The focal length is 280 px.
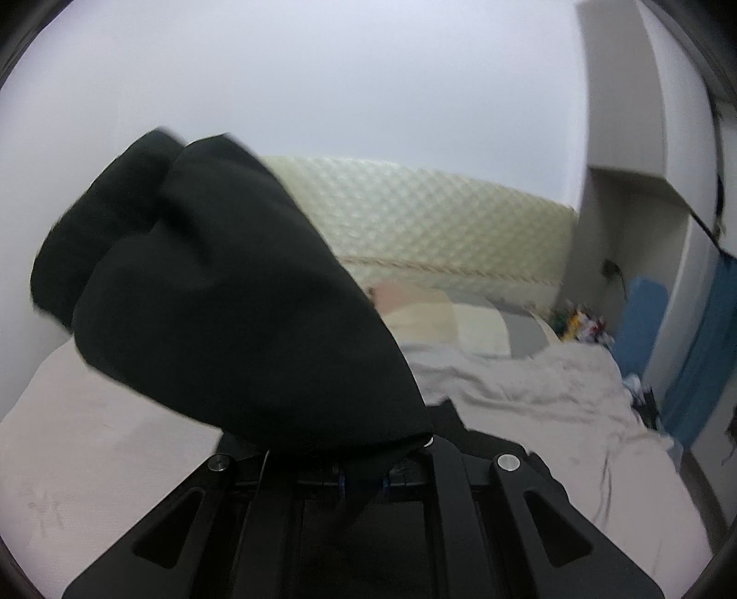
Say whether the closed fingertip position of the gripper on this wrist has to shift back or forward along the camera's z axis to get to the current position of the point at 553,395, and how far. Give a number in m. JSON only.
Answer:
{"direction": "forward", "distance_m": 0.454}

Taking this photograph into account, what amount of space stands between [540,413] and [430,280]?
0.628 meters

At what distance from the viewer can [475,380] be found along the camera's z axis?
0.594 metres

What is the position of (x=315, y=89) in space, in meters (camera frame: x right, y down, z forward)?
(-0.180, -0.834, 0.828)

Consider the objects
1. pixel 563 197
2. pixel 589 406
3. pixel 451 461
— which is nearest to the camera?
pixel 451 461

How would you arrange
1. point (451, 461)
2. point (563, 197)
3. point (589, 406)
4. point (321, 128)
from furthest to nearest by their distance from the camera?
point (563, 197), point (321, 128), point (589, 406), point (451, 461)

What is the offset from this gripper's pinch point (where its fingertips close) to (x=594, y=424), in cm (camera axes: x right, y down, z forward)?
(58.8, 25.4, 36.6)

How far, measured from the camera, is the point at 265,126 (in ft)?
2.888

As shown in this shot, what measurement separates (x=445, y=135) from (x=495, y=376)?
87.2 cm

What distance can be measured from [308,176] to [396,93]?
1.558 ft

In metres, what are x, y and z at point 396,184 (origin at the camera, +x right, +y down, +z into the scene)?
(0.119, -0.439, 0.924)

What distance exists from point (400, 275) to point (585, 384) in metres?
0.739

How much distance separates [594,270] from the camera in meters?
1.055

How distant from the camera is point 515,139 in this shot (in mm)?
896

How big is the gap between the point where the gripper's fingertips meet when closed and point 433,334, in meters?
0.660

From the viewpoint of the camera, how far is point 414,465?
77mm

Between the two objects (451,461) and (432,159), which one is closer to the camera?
(451,461)

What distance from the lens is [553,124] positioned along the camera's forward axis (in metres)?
0.844

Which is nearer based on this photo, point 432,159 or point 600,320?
point 432,159

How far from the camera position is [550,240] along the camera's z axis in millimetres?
970

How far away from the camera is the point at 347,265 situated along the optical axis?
1.023m

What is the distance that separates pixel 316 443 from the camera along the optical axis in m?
0.070

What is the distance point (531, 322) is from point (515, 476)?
95.2 cm

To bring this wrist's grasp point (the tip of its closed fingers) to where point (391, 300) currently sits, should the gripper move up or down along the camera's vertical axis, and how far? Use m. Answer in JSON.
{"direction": "up", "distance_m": 0.066}

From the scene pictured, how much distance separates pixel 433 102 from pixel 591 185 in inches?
31.51

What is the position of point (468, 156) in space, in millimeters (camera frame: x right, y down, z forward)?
(409, -594, 935)

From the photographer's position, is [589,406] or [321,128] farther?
[321,128]
